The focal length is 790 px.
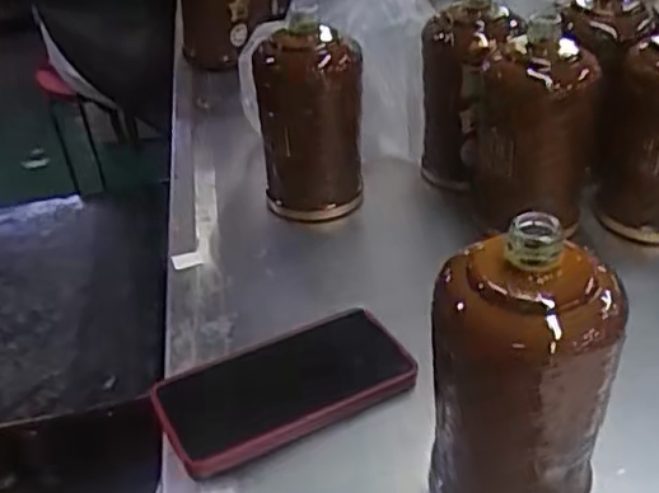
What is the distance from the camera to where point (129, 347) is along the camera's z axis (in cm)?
117.0

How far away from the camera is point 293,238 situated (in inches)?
28.32

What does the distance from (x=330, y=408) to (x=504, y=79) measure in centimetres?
30.4

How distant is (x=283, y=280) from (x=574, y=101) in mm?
272

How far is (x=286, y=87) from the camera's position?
65.2 centimetres

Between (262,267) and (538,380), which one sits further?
(262,267)

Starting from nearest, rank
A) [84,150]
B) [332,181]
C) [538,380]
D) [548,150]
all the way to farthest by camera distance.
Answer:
[538,380] < [548,150] < [332,181] < [84,150]

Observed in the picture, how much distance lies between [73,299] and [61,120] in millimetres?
1013

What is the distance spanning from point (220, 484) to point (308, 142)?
316mm

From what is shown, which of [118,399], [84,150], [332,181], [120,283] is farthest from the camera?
[84,150]

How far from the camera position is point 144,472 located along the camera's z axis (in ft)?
3.951

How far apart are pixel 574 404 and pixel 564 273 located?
6.4cm

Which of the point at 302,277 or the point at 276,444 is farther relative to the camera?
the point at 302,277

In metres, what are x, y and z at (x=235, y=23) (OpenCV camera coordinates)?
(-0.118, -0.281, 0.995)

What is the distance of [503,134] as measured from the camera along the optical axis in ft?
2.035

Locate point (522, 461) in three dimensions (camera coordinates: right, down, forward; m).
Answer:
(0.098, 0.109, 0.404)

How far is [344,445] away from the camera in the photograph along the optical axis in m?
0.504

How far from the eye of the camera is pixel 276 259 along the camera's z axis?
2.193 feet

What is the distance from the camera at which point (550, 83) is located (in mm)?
602

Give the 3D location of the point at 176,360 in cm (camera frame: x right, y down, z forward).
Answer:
(-11.1, 8.3, 57.6)

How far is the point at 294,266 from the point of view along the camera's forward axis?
2.210 feet
